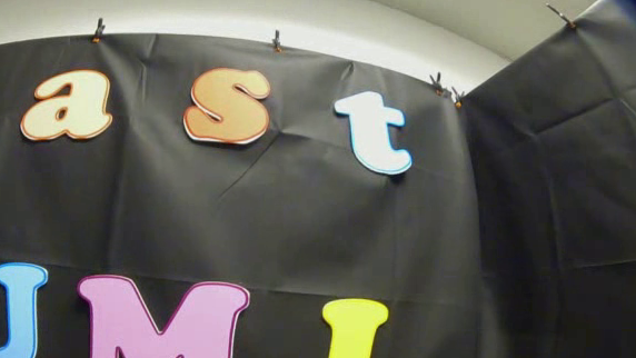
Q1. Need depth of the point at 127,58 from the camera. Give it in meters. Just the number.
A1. 0.751

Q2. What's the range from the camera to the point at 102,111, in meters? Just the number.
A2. 0.682

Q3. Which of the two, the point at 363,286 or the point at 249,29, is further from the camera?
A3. point at 249,29

